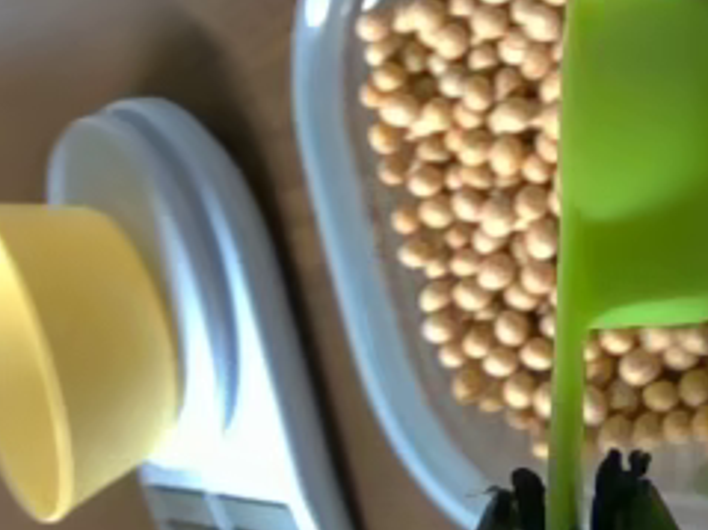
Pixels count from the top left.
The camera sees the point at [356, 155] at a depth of 18.7 centimetres.
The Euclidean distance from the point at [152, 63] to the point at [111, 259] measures 10.7 centimetres.
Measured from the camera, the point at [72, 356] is 33.0 centimetres away.
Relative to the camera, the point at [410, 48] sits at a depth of 17.7 centimetres.
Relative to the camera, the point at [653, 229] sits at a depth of 10.2 centimetres.
